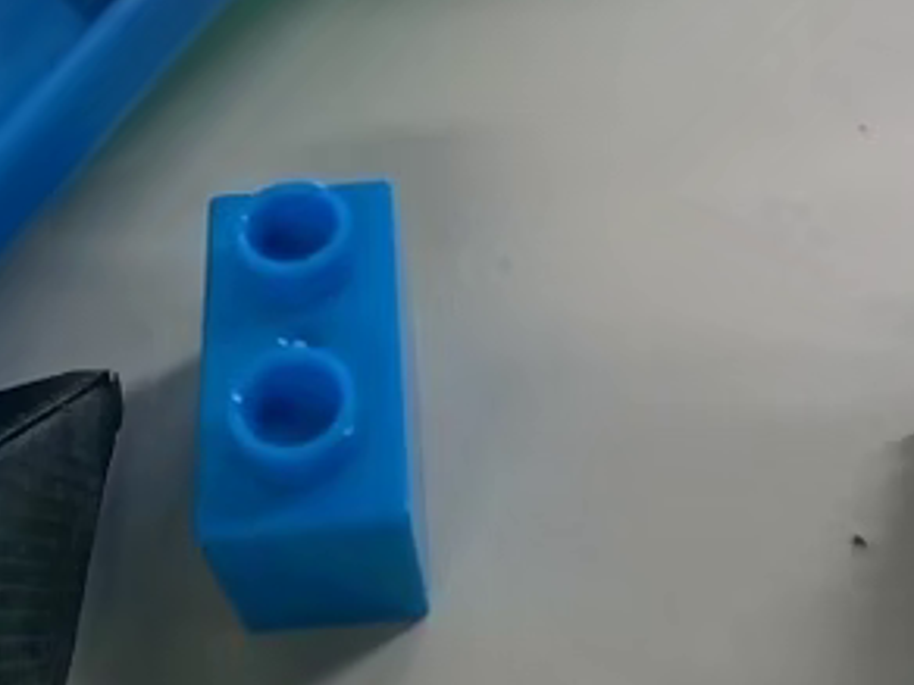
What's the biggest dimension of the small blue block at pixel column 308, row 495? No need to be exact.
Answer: approx. 3 cm
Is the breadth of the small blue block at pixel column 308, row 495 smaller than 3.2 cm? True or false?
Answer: true
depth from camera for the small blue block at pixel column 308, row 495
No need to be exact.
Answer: approx. 9 cm
